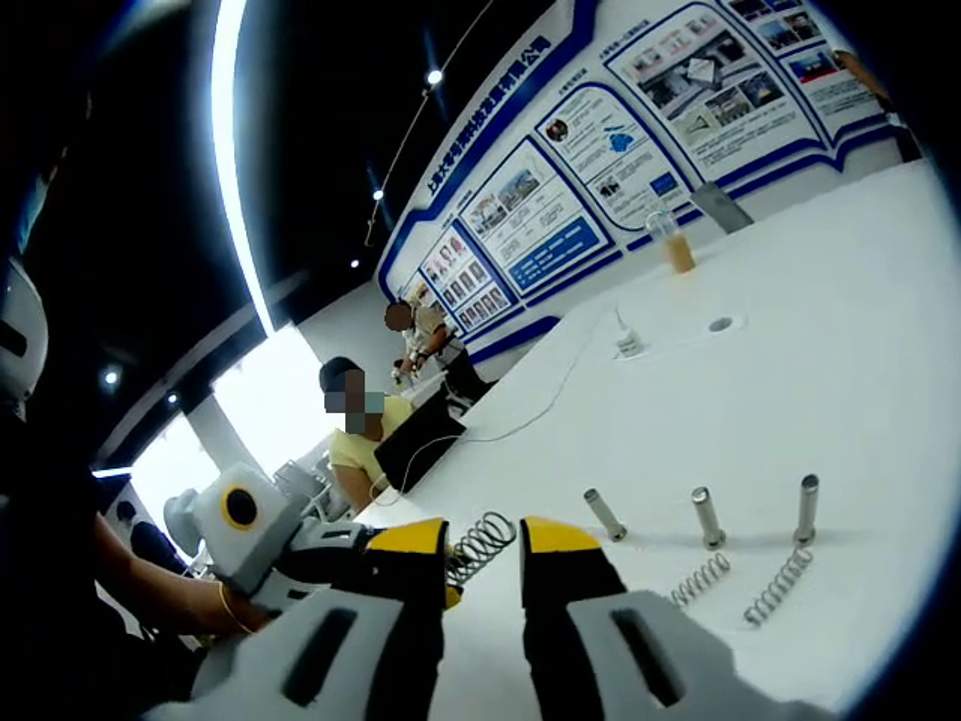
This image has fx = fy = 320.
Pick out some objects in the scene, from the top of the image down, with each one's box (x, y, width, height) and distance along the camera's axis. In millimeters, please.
1. plastic cup: [646, 210, 49, 63]; 657 mm
2. black laptop: [374, 389, 91, 104]; 668 mm
3. metal pin: [691, 487, 36, 63]; 148 mm
4. metal pin: [584, 488, 44, 54]; 219 mm

